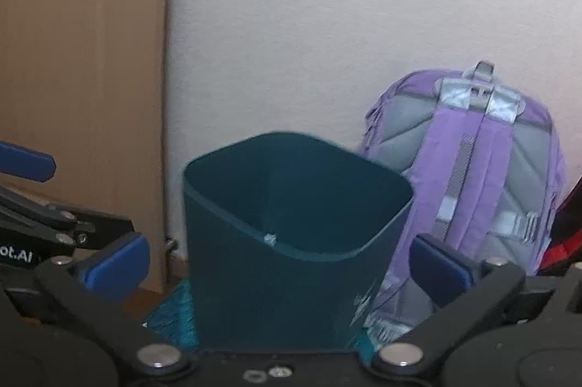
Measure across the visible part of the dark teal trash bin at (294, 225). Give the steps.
True size ≈ 22.2 cm
Opposite edges: (187, 241), (397, 241)
Size in the image = 397 - 187 = 210 px
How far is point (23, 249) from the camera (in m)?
0.110
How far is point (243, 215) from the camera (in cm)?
55.8
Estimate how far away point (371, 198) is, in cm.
52.0
